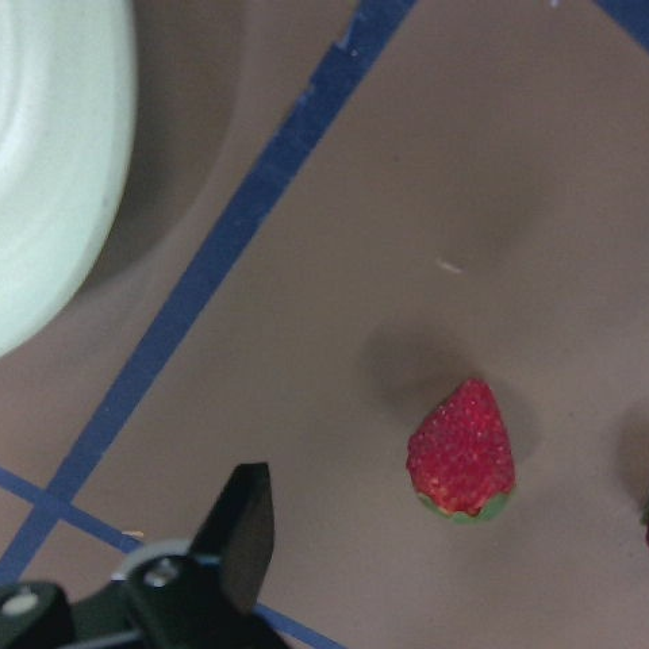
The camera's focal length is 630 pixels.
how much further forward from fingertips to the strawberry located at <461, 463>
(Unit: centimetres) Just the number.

0.9

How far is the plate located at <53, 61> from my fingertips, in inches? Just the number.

5.2

